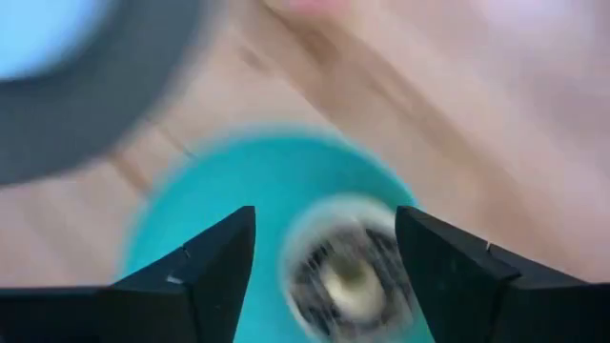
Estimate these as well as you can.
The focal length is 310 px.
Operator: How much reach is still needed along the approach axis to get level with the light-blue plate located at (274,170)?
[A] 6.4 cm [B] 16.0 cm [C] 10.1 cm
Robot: C
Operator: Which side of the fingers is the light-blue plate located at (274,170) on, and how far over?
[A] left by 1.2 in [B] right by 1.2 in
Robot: A
